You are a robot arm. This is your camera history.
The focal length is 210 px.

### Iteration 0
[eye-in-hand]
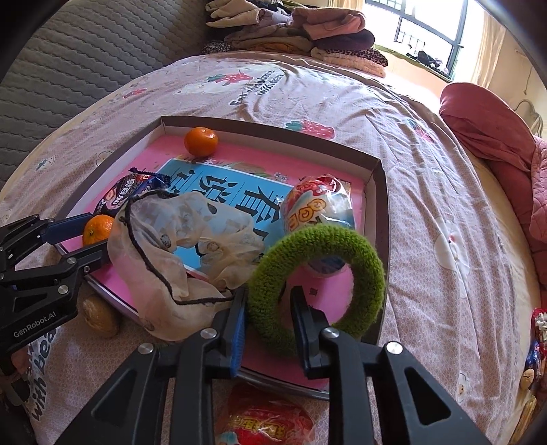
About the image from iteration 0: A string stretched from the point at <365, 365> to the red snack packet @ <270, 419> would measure 50 mm.

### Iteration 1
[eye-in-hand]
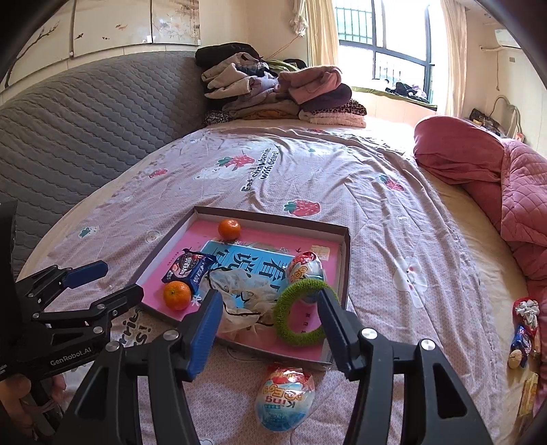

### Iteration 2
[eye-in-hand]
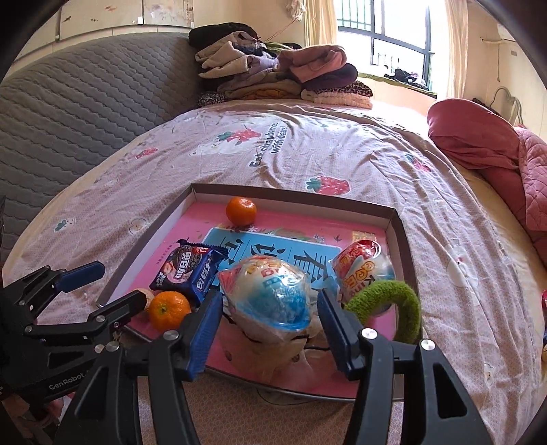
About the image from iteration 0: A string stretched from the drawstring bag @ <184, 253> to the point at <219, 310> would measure 73 mm.
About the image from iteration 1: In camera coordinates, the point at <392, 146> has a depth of 679 mm.
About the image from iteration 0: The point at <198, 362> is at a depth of 60 mm.
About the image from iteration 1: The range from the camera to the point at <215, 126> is 1046 mm.
